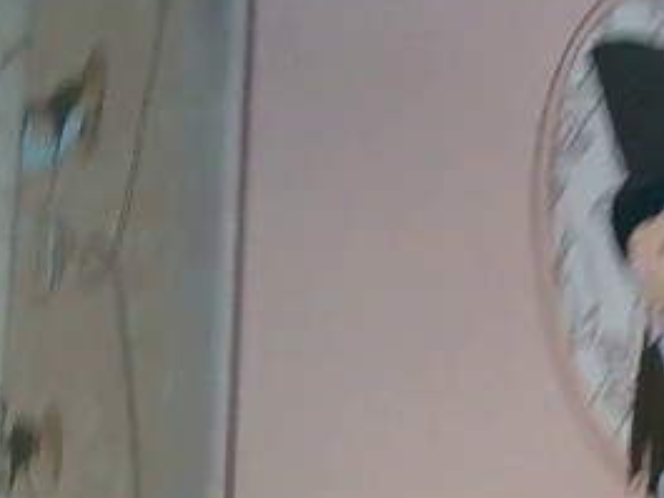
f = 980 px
Operator: How far from the camera would you say the lid seen at (429, 381) is? Answer in a sentence.
Robot: I'd say 151 millimetres.
Operator: Given pixel (407, 259) and pixel (597, 81), return the one farther from the camera. Answer in a sentence.
Robot: Pixel (597, 81) lies farther out.
Operator: Depth to pixel (66, 3), please. Tell me briefly.
Robot: Somewhere near 191 millimetres.
Operator: I need the actual distance from pixel (66, 3) to the lid seen at (429, 381), not the on-screen one. Tell me briefly.
Robot: Just about 100 millimetres.
Operator: depth from camera for pixel (319, 266)
Tell me briefly.
Robot: Roughly 141 millimetres.
Operator: Depth check: which is nearer the camera, pixel (565, 191) or pixel (236, 491)? Answer in a sentence.
Robot: It looks like pixel (236, 491) is nearer.
